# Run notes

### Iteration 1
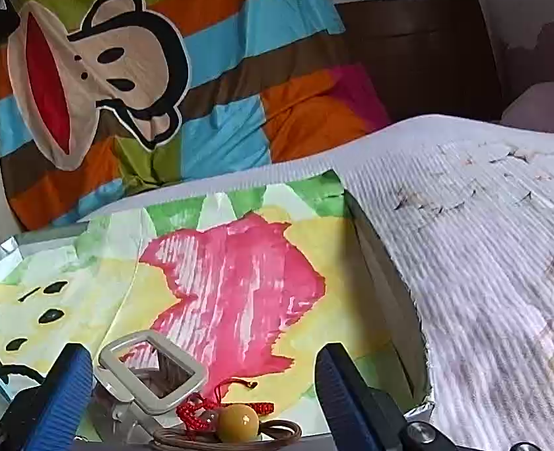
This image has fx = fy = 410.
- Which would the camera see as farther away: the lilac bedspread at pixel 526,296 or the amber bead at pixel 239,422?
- The lilac bedspread.

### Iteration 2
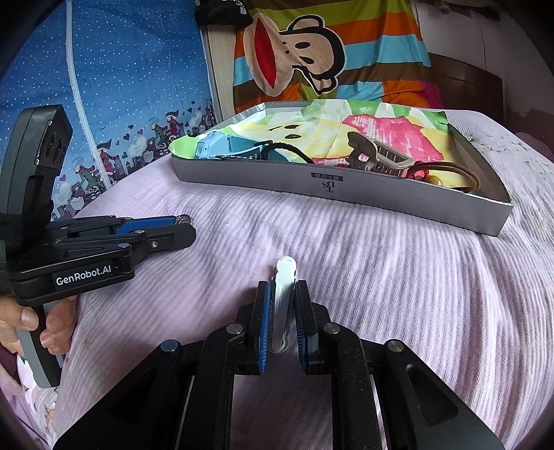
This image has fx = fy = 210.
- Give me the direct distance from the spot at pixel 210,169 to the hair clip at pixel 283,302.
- 14.5 cm.
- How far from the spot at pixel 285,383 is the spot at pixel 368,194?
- 12.9 cm.

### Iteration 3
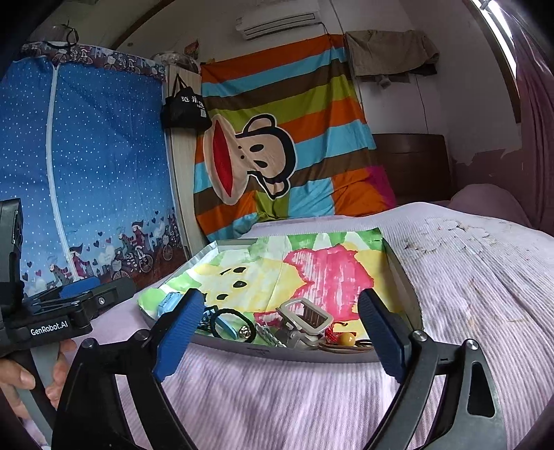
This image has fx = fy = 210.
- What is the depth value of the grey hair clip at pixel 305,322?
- 20.2 cm.
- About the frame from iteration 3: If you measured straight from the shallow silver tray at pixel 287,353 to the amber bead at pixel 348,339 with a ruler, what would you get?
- 5.8 cm.

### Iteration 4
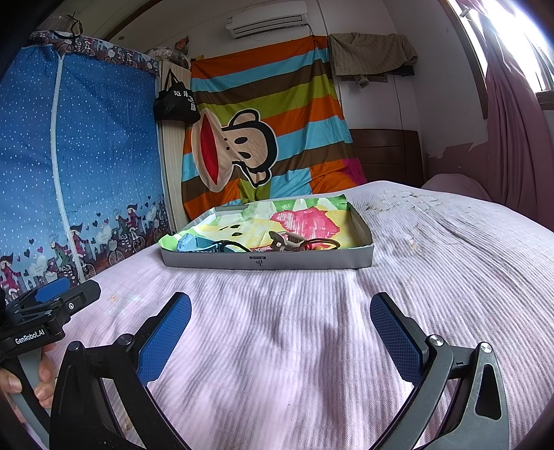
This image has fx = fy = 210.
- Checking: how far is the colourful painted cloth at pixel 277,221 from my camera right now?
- 47.8 cm.
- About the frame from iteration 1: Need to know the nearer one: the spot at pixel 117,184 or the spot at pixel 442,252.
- The spot at pixel 442,252.
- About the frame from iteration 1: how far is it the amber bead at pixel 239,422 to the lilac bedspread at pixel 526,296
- 16.7 cm.
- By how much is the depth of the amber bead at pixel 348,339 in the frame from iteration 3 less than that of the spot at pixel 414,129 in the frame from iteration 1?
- 26.3 cm.
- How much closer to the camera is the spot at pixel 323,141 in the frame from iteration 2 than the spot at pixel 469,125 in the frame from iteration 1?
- 16.6 cm.
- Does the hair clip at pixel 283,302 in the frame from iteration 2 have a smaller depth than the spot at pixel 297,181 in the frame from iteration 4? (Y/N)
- Y.
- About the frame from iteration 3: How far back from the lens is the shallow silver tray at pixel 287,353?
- 17.6 cm.
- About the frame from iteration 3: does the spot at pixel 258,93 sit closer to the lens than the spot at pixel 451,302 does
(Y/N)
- N.
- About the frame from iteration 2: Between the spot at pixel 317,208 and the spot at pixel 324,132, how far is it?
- 17.9 cm.
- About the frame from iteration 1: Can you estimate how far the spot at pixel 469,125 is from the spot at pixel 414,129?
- 6.8 cm.
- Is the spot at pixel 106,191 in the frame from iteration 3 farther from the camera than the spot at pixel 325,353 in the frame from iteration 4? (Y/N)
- Y.
